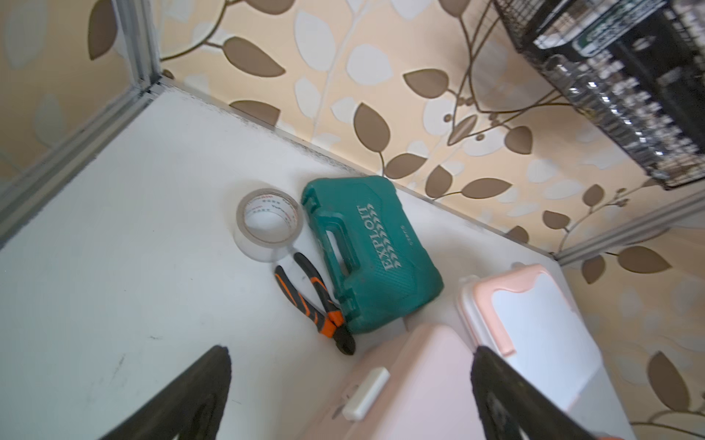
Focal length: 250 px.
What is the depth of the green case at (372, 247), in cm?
40.1
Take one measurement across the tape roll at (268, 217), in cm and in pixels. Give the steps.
True size ≈ 10.5 cm
Edges: (264, 261), (272, 188)
Apparent size = √((272 − 264)² + (261 − 188)²) = 73 px
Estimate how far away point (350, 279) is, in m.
0.354
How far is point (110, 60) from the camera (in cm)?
35.3
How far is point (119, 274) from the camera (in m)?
0.287
